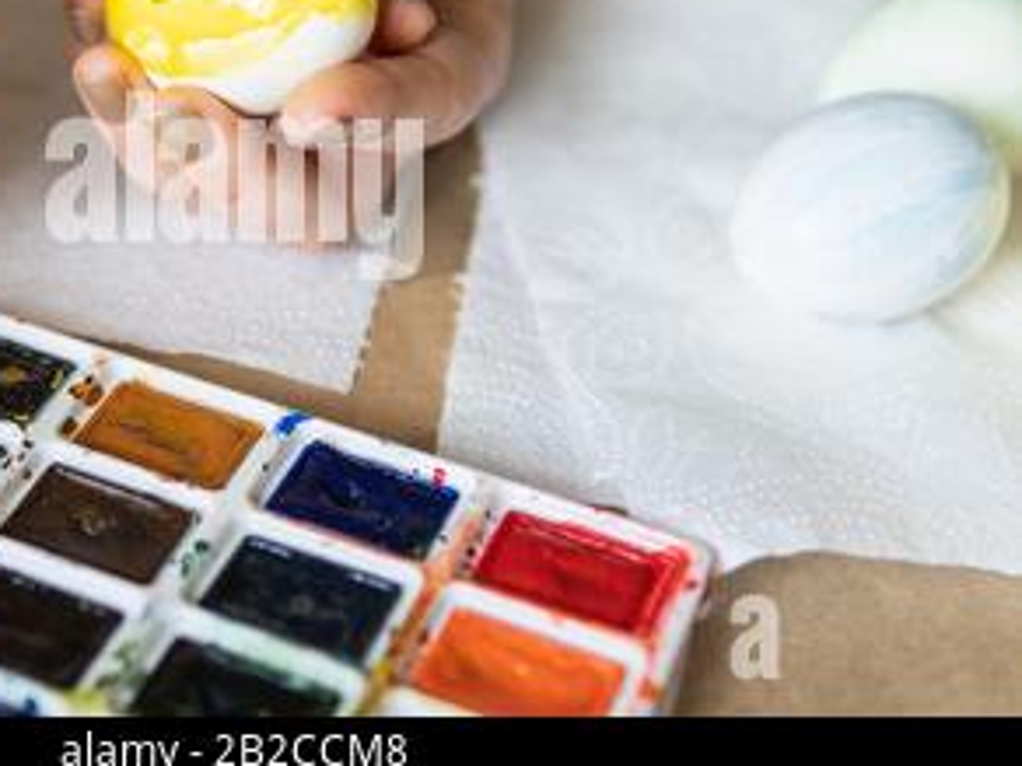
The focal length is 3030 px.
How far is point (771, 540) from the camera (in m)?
0.543
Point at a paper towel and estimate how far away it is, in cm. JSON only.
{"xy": [36, 92], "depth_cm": 64.6}
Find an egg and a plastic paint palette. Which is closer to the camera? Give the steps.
Egg: pixel (873, 211), depth ≈ 57.7 cm
Plastic paint palette: pixel (120, 557), depth ≈ 51.4 cm
Compare the depths: 51.4 < 57.7
Closer to the camera: plastic paint palette
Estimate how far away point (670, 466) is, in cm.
55.6
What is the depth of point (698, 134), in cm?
65.4
